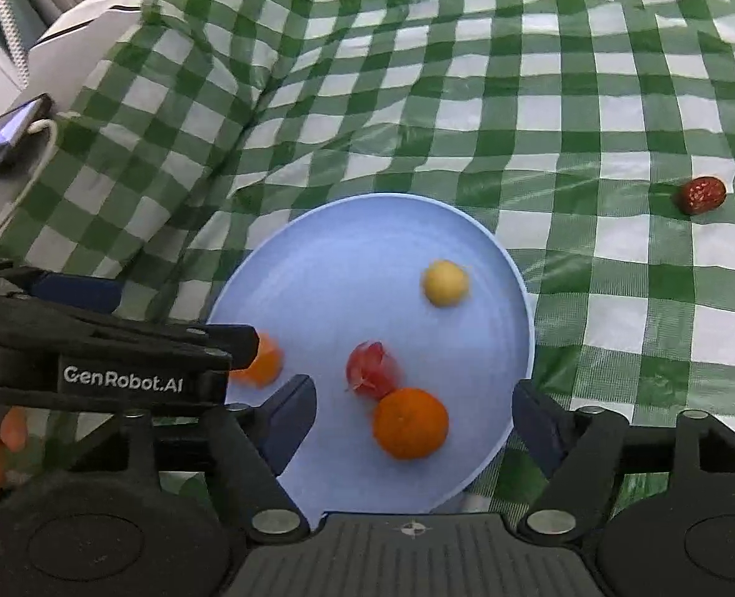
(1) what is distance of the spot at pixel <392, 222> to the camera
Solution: 11.4 inches
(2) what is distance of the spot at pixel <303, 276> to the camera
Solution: 11.9 inches
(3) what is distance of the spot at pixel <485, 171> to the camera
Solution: 11.7 inches
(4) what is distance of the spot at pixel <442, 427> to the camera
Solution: 8.5 inches
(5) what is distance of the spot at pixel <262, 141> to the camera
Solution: 15.6 inches
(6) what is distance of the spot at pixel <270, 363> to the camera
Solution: 10.6 inches
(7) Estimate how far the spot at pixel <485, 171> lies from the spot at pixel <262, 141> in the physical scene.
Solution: 8.2 inches
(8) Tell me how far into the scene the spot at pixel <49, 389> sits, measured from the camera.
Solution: 3.9 inches
